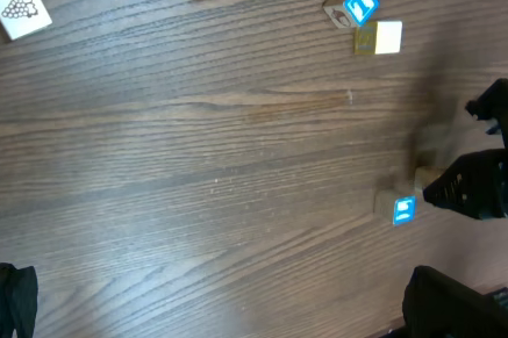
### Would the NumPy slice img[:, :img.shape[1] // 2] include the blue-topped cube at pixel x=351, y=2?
no

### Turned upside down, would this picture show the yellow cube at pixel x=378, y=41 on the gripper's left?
yes

